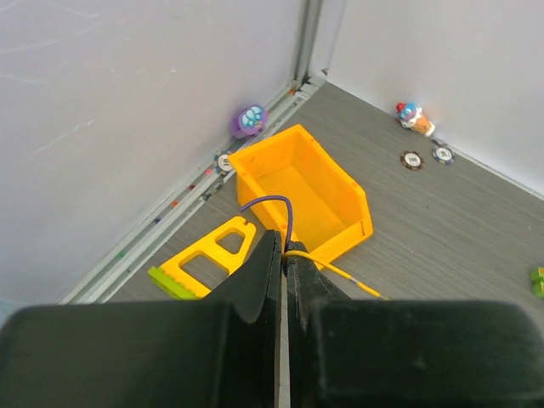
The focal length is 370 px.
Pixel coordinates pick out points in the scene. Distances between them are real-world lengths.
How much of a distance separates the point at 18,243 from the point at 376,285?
414 mm

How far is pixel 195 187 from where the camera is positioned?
58.6 cm

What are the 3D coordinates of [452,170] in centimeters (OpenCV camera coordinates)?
(30.6, -5.7, 60.2)

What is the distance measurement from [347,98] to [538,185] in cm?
36.3

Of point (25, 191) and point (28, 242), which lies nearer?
point (25, 191)

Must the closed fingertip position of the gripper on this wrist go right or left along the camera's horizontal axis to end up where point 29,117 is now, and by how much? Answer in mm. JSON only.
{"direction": "left", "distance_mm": 210}

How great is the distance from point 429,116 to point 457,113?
0.048 meters

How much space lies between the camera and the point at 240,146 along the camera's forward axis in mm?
630

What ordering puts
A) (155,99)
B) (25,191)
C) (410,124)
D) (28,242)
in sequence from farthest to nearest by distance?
1. (410,124)
2. (155,99)
3. (28,242)
4. (25,191)

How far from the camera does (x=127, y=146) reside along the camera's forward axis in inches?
17.43

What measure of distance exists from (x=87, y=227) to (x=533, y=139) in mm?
658

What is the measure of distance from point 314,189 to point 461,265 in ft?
0.778

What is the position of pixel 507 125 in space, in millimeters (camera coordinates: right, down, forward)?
(377, -126, 562)

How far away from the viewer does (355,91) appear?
684 mm

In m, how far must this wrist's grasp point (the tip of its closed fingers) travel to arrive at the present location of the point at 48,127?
0.294

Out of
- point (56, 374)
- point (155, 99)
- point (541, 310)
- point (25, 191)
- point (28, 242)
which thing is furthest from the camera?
point (541, 310)

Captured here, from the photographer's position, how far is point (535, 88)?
19.87 inches

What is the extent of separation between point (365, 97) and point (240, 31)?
0.282m

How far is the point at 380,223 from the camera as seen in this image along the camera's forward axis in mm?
534

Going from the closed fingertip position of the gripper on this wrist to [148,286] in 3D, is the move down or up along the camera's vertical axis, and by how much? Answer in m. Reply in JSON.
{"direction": "down", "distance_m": 0.082}

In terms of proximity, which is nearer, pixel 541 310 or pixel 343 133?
pixel 541 310

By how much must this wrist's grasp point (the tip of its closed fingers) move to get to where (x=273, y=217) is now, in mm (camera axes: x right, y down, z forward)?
(-3, -3, 291)

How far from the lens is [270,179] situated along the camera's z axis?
55.5cm

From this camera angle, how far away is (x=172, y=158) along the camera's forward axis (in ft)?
1.769

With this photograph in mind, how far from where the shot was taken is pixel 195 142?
1.863 ft

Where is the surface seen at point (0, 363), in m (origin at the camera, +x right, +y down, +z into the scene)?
(-0.023, 0.014, 0.032)

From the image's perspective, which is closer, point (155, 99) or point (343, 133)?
point (155, 99)
